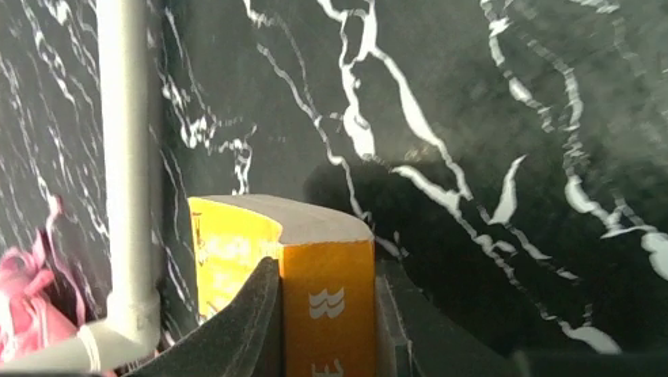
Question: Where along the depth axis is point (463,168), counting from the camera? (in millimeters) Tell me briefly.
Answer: Maybe 181 mm.

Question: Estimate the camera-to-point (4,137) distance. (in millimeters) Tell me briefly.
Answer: Around 691 mm.

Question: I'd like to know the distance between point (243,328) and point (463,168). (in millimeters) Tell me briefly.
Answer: About 106 mm.

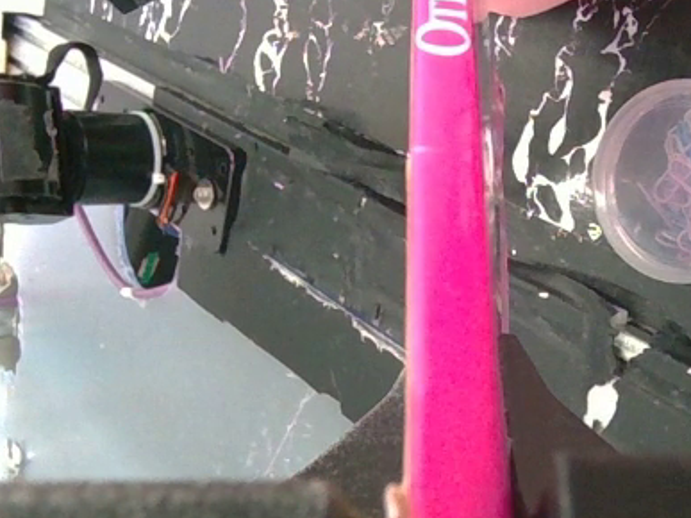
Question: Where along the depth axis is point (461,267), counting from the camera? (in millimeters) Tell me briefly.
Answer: Maybe 81 mm.

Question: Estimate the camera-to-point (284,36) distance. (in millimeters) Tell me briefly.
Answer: Around 448 mm.

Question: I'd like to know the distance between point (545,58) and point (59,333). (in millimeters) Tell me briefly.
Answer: About 577 mm.

